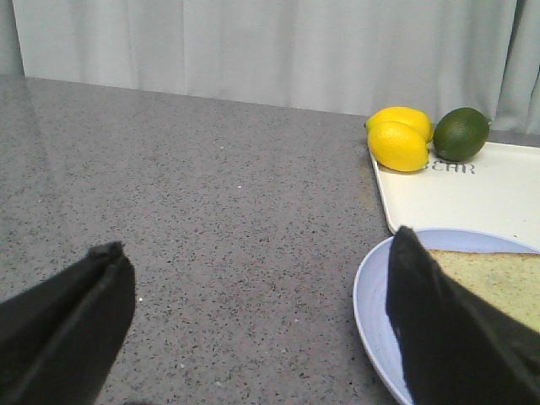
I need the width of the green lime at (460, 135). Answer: Roughly 0.077 m.
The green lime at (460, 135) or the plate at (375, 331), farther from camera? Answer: The green lime.
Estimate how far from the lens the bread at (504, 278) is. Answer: Roughly 0.340 m.
